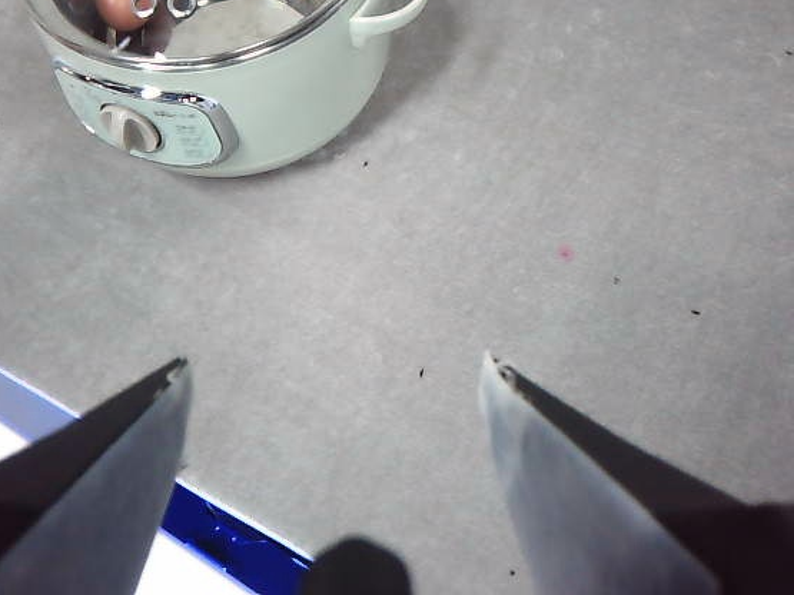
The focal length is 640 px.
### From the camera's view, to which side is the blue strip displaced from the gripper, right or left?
left

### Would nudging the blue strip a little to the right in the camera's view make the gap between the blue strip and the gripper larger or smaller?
smaller

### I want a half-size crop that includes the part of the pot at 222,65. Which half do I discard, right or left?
right

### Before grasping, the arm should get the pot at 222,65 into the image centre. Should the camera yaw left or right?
left

